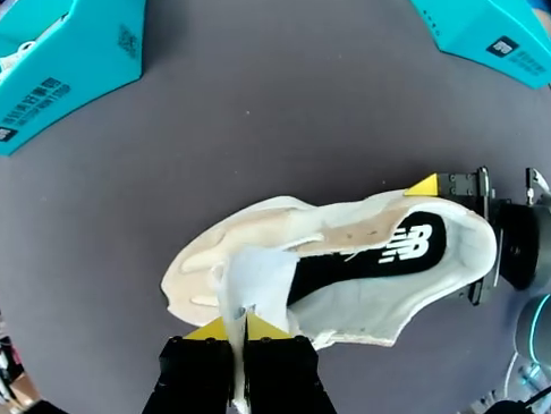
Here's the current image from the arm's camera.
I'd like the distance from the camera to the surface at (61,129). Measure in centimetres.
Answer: 23.6 centimetres
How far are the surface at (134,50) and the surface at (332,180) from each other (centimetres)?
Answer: 27.9 centimetres
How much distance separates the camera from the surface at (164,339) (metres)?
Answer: 0.242 metres
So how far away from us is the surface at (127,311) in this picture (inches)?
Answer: 9.5 inches
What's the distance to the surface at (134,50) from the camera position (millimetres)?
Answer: 209 millimetres
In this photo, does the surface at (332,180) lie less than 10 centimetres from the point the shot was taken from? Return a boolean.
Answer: false
